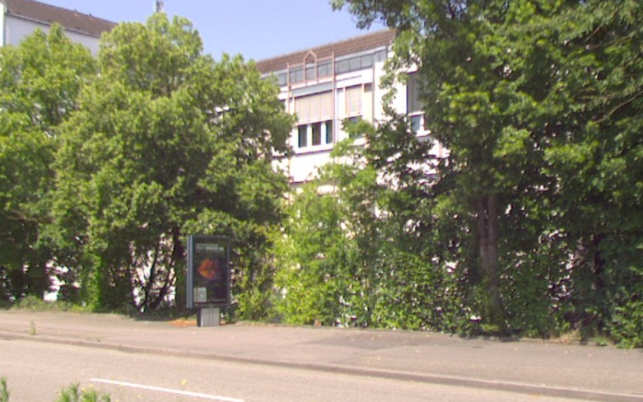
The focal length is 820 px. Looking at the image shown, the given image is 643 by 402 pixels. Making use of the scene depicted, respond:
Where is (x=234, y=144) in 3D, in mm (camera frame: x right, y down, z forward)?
(-2874, -1792, 27189)

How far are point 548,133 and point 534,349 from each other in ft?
15.4

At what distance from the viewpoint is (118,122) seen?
75.2ft

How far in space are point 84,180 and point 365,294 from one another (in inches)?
428

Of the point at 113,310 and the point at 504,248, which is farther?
the point at 113,310

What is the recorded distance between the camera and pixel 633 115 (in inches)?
635

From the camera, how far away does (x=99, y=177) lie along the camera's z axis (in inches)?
905

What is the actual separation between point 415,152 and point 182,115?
22.2 ft

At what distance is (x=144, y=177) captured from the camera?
23.3m

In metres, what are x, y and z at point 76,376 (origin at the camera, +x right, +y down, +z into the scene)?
(-3.72, 2.58, 12.33)

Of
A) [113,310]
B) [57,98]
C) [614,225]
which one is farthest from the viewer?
[57,98]

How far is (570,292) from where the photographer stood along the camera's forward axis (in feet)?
56.2

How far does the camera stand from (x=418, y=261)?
18.4 meters

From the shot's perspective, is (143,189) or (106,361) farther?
(143,189)

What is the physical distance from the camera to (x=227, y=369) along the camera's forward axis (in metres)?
13.9

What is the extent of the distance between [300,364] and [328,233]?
7.04 meters

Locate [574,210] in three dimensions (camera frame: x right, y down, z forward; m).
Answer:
(4.86, 0.19, 15.77)

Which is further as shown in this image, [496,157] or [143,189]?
[143,189]

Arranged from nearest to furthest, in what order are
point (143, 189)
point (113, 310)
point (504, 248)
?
point (504, 248) → point (143, 189) → point (113, 310)

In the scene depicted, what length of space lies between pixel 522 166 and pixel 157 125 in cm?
1005

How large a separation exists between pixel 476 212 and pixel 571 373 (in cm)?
570

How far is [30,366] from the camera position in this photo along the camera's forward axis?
13.8m

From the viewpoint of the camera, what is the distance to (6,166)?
3262 centimetres
